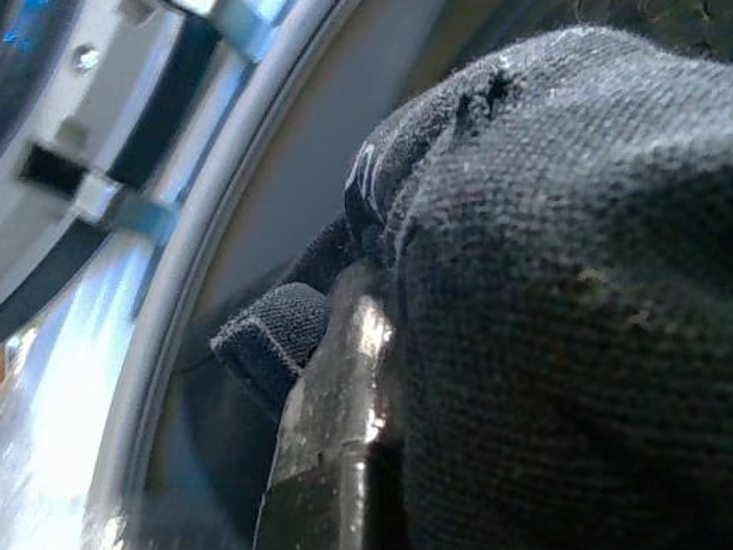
From the lens, the spot at pixel <206, 78> is about 7 inches away.
From the lens, the spot at pixel <42, 175> is about 7 inches away.
From the lens, the spot at pixel <235, 54> is about 7 inches away.
From the lens, the spot at pixel <168, 101> is about 7 inches away.
From the lens, the spot at pixel <258, 380> is about 4 inches away.
From the lens, the spot at pixel <238, 13> is about 7 inches away.
